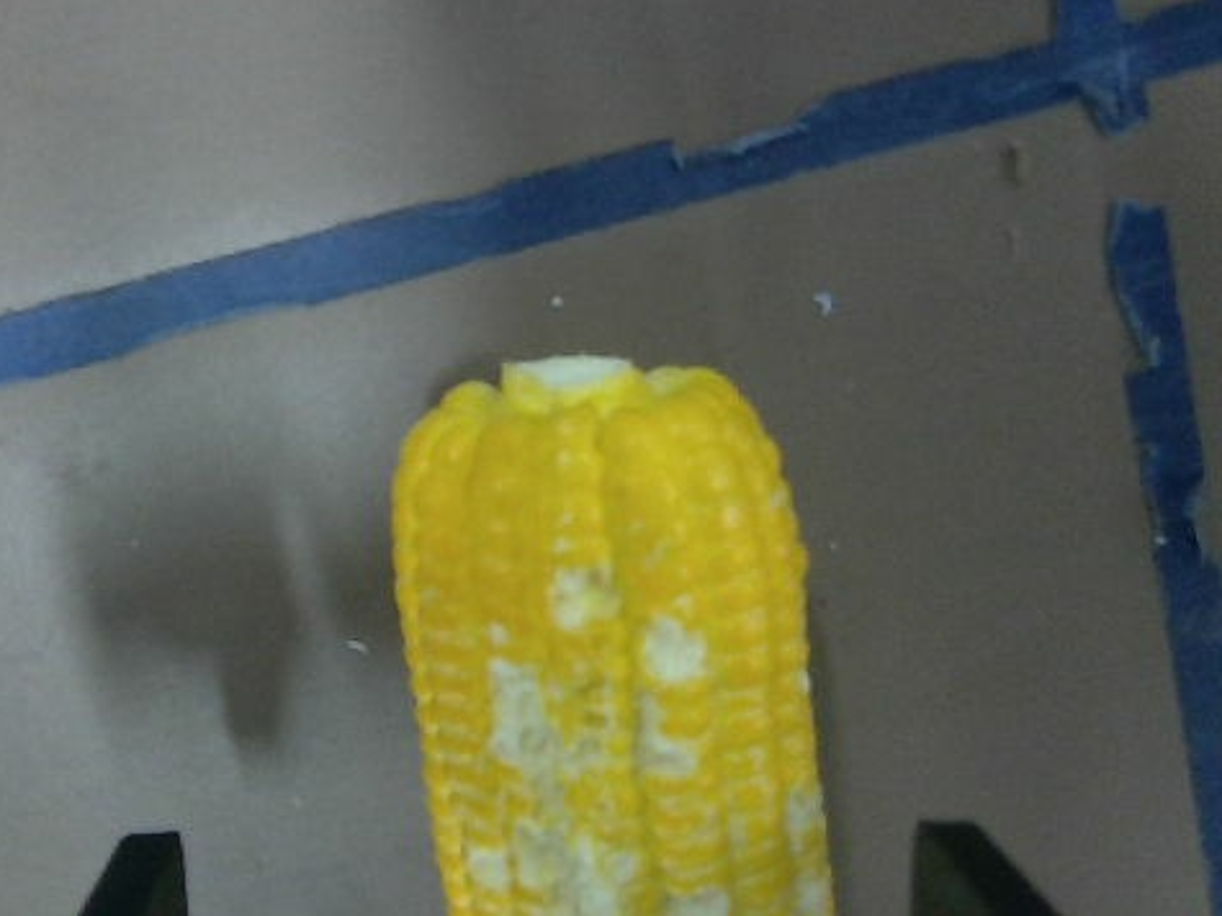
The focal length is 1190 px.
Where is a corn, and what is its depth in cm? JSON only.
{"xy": [603, 559], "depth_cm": 13.0}
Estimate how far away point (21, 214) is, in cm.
16.8
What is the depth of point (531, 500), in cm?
13.3
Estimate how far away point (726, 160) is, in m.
0.171
